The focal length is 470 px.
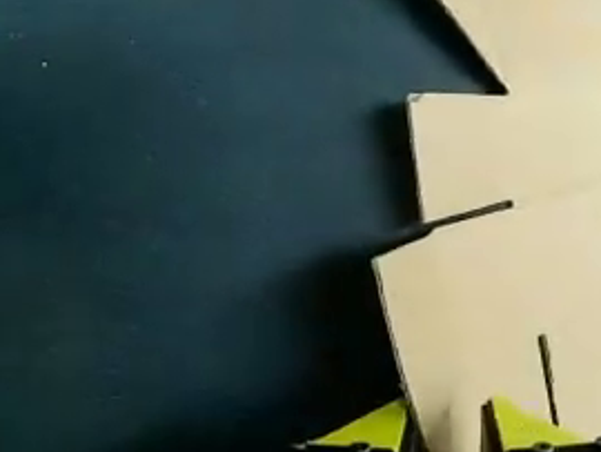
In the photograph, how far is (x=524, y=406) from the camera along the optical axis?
0.127 m

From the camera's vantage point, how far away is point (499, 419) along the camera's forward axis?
8.7cm

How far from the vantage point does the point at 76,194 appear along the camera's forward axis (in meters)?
0.100

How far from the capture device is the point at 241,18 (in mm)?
118

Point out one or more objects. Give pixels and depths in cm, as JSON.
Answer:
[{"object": "worktop", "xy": [74, 152], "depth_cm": 10.1}, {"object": "flat box", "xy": [584, 310], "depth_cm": 14.4}]

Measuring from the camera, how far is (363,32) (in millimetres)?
132

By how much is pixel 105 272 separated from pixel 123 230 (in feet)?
0.034

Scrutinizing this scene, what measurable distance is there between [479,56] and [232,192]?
0.098 meters

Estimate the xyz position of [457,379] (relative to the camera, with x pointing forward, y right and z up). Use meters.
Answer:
(0.118, 0.041, -0.042)

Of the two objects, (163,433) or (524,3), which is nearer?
(163,433)

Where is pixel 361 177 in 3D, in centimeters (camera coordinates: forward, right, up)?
(12.7, 1.7, 1.3)

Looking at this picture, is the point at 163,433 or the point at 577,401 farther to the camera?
the point at 577,401

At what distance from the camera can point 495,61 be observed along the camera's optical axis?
0.142 meters

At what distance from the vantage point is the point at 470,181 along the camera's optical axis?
13.2 cm

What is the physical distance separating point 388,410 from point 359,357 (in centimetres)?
1.9

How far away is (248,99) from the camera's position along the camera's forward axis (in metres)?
0.118

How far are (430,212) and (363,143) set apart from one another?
27mm
